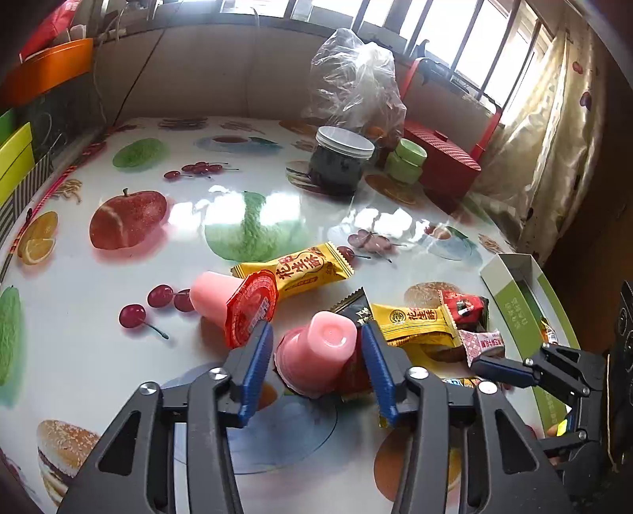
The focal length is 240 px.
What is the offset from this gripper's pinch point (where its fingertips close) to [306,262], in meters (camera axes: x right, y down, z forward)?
(-0.005, -0.037, 0.037)

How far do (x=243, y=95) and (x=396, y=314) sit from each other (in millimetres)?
470

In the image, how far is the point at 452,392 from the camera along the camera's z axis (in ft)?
0.217

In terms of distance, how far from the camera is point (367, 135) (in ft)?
1.085

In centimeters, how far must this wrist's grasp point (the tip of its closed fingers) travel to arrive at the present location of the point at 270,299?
3.1

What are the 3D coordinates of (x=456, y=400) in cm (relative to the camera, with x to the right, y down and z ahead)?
(4.7, 4.5, 6.2)

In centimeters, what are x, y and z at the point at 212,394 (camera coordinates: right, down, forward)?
(-3.3, 4.2, 6.6)

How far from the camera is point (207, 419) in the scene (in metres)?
0.055

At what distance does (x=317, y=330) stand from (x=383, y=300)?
0.096 meters

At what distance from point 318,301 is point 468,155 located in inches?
18.98

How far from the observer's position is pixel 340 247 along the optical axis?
215 mm

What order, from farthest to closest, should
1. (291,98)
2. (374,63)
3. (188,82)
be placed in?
(291,98)
(188,82)
(374,63)

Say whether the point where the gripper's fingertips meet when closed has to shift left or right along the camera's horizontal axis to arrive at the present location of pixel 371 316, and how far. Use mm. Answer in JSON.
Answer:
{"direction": "right", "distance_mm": 35}

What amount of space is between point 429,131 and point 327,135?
11.93 inches

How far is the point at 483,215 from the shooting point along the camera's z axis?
0.400 meters

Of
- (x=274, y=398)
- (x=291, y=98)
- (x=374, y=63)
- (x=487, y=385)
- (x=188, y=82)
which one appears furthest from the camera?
(x=291, y=98)

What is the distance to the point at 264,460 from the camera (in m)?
0.096

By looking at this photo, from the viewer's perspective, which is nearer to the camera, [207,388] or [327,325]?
[207,388]

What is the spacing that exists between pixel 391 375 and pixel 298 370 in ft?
0.190

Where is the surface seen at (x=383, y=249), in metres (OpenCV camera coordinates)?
(0.068, -0.016, 0.231)

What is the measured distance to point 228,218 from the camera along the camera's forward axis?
0.665ft

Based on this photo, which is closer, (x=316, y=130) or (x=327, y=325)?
(x=327, y=325)

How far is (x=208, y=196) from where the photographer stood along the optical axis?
21.5cm

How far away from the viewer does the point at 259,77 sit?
35.9 centimetres

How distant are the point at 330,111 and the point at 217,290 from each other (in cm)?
29.9

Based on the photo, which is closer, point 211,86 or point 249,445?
point 249,445

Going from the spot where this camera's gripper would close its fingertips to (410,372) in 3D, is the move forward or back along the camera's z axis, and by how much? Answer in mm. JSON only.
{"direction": "back", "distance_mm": 55}
